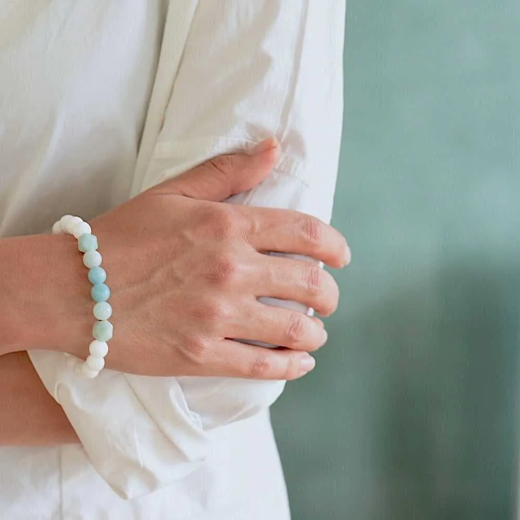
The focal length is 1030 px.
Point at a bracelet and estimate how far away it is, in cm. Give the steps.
Location: (96, 294)
Edges: (79, 218), (96, 375)
Apparent size = √((96 - 79)² + (375 - 218)²) = 158 px
Actual size ≈ 6.8 cm
Depth = focal length × actual size / apparent size = 1030 × 6.8 / 158 = 44.3 cm
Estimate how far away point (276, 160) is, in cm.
46.1
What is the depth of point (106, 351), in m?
0.441
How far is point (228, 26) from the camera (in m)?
0.466
